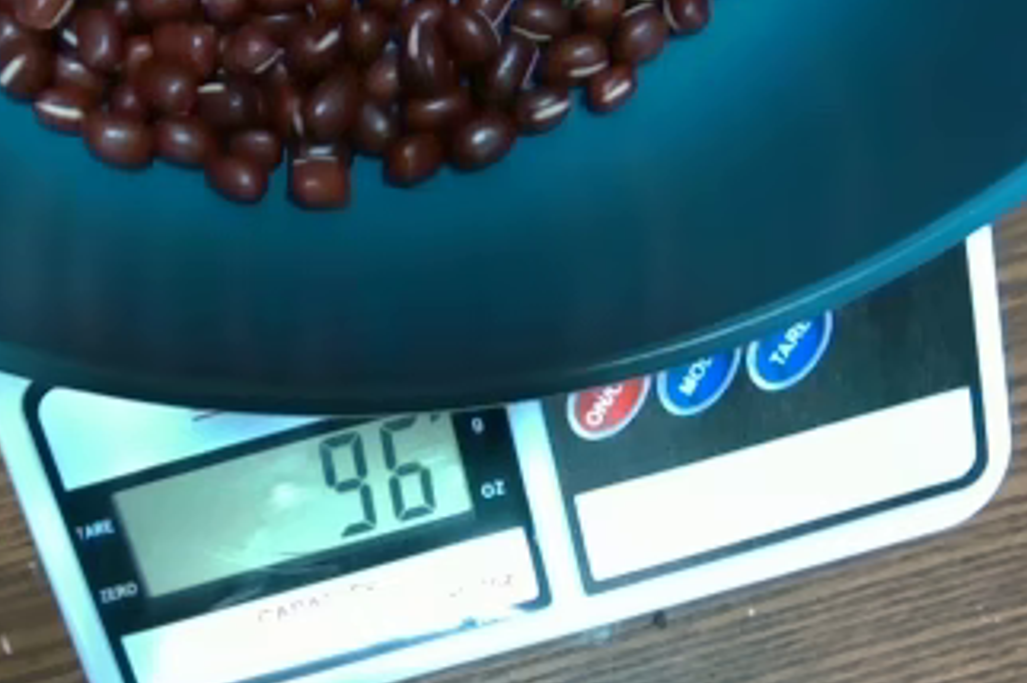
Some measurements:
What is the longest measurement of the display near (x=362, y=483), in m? 0.052 metres.
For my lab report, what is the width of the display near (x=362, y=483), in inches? 0.7 inches.
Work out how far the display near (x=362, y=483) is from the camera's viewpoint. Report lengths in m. 0.158 metres.
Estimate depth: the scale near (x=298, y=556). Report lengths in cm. 16.0 centimetres.
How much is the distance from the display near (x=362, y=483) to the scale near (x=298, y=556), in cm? 1.5 centimetres.
